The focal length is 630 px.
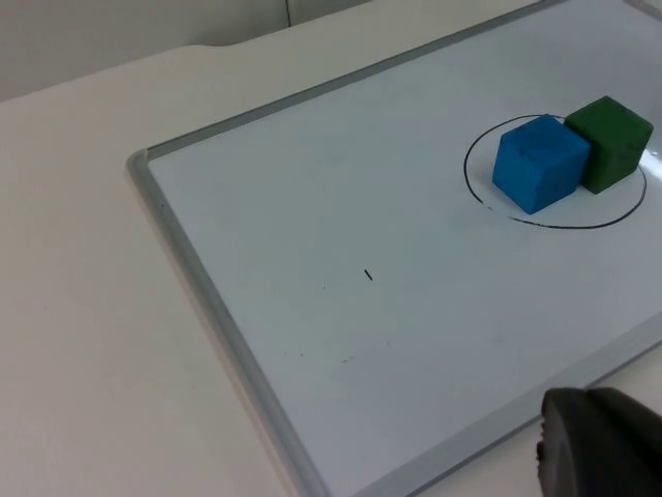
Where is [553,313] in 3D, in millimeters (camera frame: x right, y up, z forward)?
(156, -38, 456)

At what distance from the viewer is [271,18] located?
0.767 m

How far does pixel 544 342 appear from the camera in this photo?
0.440 m

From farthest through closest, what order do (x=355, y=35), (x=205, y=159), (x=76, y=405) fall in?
(x=355, y=35) → (x=205, y=159) → (x=76, y=405)

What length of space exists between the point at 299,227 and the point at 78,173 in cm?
22.2

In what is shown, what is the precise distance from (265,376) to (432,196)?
0.214 m

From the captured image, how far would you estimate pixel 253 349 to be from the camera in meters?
0.450

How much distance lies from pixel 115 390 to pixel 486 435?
0.248 meters

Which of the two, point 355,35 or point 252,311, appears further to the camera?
point 355,35

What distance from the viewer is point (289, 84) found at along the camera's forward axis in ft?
2.182

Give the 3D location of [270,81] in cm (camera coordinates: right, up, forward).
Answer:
(-6.8, 18.8, 67.1)

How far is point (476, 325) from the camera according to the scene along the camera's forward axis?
452 mm

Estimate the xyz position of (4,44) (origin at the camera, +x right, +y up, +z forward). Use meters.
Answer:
(-0.331, 0.216, 0.640)

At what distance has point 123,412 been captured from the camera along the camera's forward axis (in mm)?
424

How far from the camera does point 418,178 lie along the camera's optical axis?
555 mm

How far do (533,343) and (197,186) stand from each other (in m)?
0.313

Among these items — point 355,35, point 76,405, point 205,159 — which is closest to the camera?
point 76,405

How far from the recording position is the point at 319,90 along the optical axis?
650 millimetres

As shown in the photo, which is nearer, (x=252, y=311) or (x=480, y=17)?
(x=252, y=311)

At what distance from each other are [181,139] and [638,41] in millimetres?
485

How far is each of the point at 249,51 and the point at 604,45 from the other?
38.1cm

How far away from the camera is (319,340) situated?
1.483 feet

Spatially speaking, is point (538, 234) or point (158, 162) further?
point (158, 162)
